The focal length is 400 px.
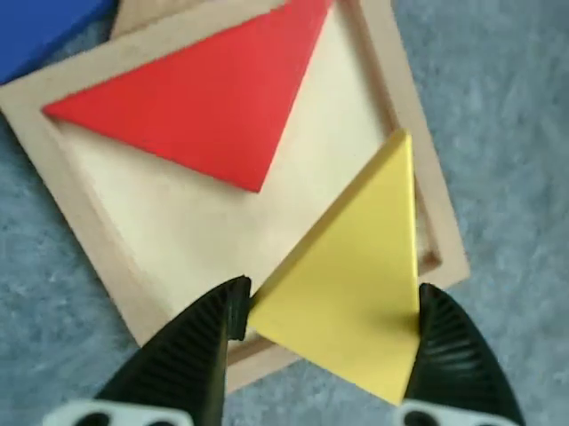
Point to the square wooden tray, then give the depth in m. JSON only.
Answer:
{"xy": [88, 221], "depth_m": 0.128}

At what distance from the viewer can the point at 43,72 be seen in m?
0.115

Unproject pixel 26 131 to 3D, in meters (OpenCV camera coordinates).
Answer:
(-0.079, -0.024, 0.117)

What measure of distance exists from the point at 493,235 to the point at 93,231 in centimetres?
15.5

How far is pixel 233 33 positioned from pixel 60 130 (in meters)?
0.060

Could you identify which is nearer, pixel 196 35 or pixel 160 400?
pixel 160 400

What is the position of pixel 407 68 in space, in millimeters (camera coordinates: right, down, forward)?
(38, -50, 138)

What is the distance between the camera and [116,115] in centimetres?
12.1

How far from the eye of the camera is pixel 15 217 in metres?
0.130

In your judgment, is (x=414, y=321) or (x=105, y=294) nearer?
(x=414, y=321)

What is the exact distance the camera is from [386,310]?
0.357 feet

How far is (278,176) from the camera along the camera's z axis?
13.9 cm

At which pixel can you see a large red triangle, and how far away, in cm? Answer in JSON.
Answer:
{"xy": [204, 98], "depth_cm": 12.5}

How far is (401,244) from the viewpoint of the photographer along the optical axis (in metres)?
0.103

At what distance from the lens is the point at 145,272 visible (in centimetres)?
13.9

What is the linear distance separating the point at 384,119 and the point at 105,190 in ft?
0.318

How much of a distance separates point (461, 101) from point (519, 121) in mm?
28

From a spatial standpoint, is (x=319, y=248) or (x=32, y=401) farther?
(x=32, y=401)

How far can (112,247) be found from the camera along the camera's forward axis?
0.431 feet

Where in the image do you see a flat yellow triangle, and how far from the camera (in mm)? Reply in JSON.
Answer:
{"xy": [356, 274], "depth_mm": 107}
